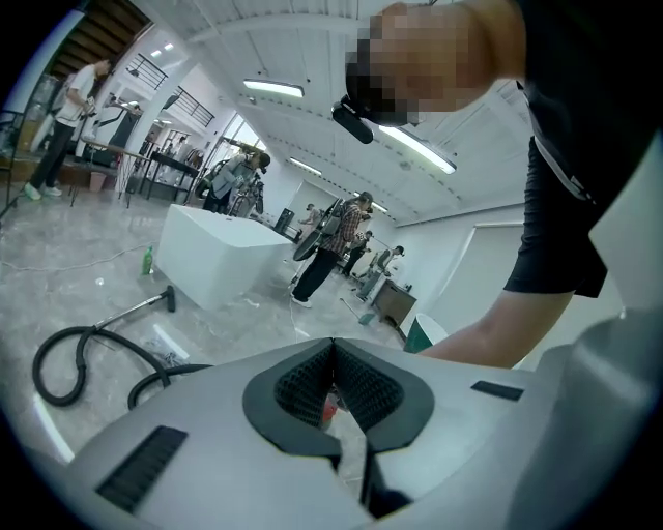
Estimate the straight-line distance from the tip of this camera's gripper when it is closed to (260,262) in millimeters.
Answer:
1639

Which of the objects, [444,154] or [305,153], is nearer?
[444,154]

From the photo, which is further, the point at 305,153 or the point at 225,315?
the point at 305,153

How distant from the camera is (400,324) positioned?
3071mm

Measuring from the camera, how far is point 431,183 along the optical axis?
2533 millimetres

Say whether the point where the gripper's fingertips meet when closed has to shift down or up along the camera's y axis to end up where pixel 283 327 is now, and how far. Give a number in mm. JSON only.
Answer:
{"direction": "down", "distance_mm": 553}

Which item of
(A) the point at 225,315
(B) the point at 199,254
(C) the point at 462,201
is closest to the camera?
(B) the point at 199,254

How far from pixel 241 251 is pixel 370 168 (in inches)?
147.59

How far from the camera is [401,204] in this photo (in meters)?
4.442

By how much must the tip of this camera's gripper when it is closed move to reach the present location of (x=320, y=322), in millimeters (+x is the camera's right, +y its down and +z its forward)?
(-148, 660, 1737)

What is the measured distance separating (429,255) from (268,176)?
5.299 metres

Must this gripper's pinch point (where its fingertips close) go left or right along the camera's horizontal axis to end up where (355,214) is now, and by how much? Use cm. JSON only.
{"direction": "right", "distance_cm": 25.5}

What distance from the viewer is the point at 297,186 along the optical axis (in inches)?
182.39

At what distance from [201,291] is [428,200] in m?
4.455

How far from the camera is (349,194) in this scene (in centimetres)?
463.2

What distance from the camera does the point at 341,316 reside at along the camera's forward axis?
2314mm

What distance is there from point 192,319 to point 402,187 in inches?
178.32

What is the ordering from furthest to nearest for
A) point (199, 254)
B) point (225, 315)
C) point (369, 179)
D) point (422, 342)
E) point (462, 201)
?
point (369, 179) > point (462, 201) > point (422, 342) > point (225, 315) > point (199, 254)

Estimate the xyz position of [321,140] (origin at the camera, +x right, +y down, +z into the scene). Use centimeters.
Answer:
(-25.9, -308.0, 330.0)

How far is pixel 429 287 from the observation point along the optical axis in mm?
2884

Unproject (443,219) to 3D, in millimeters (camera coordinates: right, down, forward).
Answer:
(2754, -1093, 3327)

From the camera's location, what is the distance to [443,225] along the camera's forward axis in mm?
3250

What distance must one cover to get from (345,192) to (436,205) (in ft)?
8.693

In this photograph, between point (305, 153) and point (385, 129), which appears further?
point (305, 153)

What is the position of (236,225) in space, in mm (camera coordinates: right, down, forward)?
(-1030, -423, 1522)

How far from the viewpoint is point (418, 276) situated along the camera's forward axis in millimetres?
3378

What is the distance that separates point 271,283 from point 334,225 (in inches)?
46.01
